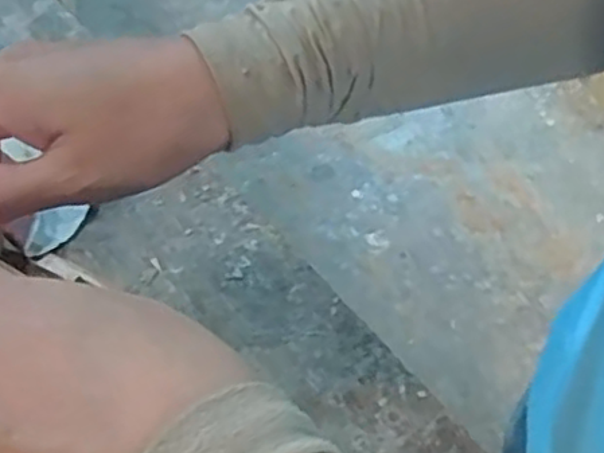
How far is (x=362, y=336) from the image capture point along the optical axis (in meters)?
0.421

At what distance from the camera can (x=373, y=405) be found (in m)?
0.397

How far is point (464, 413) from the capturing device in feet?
4.378

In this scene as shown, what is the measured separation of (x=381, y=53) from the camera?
0.941 feet

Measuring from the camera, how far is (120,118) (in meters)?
0.263

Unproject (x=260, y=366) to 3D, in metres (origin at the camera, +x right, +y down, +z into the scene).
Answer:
(-0.021, 0.069, 0.406)

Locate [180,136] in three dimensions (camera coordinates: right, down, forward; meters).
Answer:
(-0.040, -0.030, 0.268)

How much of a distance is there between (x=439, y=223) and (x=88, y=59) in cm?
133.8

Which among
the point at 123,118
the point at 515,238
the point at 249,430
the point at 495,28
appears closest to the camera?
the point at 249,430

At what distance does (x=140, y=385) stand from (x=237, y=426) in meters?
0.022

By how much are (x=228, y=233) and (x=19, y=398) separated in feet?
1.002

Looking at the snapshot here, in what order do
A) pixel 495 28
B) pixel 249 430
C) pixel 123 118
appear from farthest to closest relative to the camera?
pixel 495 28 → pixel 123 118 → pixel 249 430

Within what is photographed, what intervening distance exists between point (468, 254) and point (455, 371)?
281 millimetres

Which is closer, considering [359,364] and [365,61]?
[365,61]

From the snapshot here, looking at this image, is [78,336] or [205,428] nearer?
[205,428]

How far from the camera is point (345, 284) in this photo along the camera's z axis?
4.919 feet

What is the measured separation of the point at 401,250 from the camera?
1.532 meters

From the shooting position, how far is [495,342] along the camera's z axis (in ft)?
4.649

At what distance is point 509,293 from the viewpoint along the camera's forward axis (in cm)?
147.0

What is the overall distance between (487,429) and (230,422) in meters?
1.240

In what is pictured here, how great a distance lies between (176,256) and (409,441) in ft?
0.519

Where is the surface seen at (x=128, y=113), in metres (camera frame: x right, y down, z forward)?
(-0.056, -0.037, 0.263)
